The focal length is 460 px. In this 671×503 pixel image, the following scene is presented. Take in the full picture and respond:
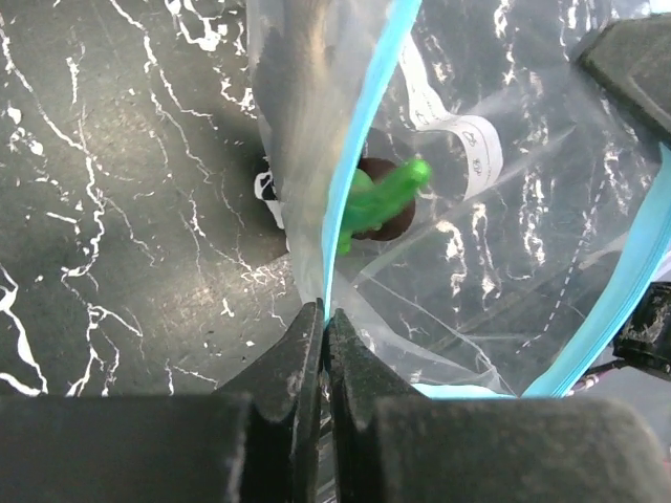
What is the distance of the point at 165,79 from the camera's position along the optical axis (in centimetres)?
30.7

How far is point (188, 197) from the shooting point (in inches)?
12.68

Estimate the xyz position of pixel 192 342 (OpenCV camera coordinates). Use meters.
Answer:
(-0.106, 0.067, 0.333)

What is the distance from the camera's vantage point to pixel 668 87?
120 millimetres

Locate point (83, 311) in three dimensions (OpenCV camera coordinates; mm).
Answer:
(-168, 40, 298)

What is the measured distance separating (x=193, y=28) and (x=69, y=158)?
0.121 m

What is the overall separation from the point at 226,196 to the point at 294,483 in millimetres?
293

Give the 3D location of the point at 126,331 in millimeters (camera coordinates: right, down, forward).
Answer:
(-145, 56, 312)

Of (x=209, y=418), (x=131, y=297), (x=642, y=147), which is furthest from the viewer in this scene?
(x=131, y=297)

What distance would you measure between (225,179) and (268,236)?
5.4 centimetres

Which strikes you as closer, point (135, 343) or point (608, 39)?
point (608, 39)

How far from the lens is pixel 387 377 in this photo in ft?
0.276

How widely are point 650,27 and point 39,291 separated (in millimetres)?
330

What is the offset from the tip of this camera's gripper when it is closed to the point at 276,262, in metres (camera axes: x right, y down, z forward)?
(-0.043, -0.011, 0.208)

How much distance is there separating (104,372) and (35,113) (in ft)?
0.568

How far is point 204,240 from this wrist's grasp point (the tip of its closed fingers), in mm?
205

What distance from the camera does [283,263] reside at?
1.181ft

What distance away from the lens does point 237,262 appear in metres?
0.343

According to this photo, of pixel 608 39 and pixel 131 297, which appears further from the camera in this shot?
pixel 131 297

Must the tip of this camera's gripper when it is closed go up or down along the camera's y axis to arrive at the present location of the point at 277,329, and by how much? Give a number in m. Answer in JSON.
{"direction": "down", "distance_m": 0.043}

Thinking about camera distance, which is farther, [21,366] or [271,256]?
[271,256]

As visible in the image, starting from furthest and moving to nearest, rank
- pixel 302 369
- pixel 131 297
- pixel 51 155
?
1. pixel 131 297
2. pixel 51 155
3. pixel 302 369

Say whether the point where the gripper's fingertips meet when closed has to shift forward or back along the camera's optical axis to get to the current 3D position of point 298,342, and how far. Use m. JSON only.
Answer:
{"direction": "back", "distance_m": 0.043}

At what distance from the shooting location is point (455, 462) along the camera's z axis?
0.102 feet

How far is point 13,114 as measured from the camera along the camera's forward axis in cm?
27.0

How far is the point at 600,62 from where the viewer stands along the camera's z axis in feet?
0.394

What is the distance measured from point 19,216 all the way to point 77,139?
0.194ft
